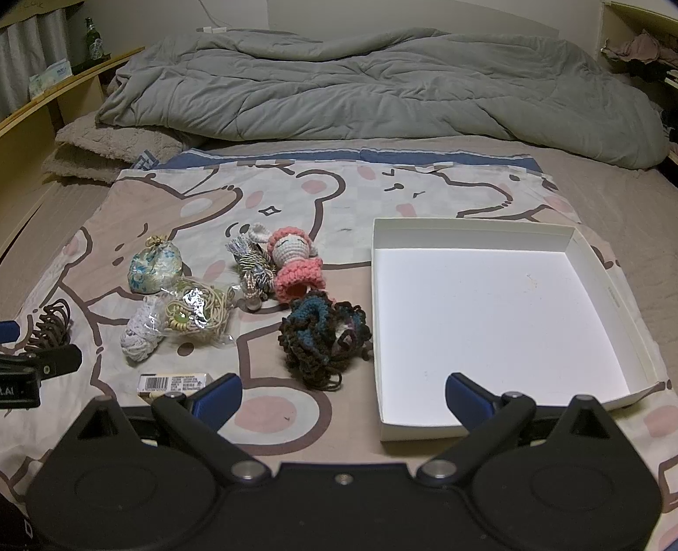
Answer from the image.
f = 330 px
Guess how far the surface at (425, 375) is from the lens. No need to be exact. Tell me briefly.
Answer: 31 centimetres.
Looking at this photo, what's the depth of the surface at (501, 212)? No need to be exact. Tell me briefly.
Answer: Looks like 50 centimetres.
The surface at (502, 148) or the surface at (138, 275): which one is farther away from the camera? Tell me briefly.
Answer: Farther: the surface at (502, 148)
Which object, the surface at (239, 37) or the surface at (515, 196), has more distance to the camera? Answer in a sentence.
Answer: The surface at (239, 37), it's more distant.
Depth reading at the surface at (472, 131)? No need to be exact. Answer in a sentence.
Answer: The surface at (472, 131) sits about 74 centimetres away.
